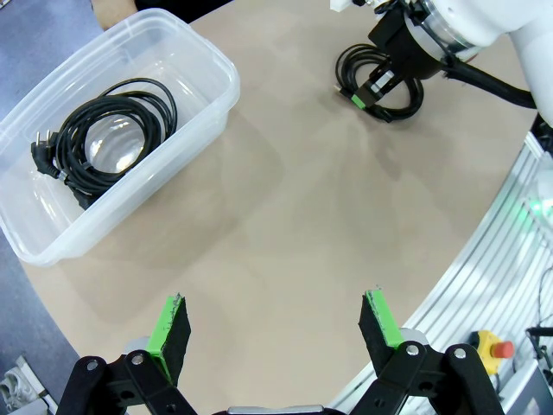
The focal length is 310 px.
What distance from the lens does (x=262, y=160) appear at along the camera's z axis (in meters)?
0.432

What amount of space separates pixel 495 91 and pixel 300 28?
0.364m

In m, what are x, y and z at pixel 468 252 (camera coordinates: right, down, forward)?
(0.424, 0.086, 0.596)

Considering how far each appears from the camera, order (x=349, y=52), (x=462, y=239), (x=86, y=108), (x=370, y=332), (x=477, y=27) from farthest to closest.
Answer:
(x=349, y=52) → (x=462, y=239) → (x=86, y=108) → (x=477, y=27) → (x=370, y=332)

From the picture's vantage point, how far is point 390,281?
415 mm

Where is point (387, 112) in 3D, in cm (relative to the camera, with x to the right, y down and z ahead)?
(17.5, -15.8, 45.6)

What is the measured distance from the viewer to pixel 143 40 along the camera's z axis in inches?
14.90

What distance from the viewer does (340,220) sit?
16.75 inches

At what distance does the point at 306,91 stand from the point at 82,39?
5.961 ft

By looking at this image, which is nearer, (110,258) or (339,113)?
(110,258)

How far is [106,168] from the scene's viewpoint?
39.4 centimetres

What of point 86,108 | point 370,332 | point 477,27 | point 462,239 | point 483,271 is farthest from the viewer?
point 483,271

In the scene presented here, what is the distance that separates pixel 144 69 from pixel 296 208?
322mm

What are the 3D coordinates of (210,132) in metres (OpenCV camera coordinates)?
(-0.085, -0.103, 0.388)

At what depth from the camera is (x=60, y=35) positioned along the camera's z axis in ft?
4.767

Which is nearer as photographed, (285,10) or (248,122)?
(248,122)

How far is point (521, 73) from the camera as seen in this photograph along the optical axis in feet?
1.861

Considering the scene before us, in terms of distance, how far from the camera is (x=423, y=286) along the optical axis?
16.47 inches

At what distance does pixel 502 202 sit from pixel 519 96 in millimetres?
486

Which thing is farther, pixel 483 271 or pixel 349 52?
pixel 483 271

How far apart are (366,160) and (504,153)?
12.55 inches

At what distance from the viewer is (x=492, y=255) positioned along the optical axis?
0.602 metres

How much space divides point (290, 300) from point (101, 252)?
265 millimetres
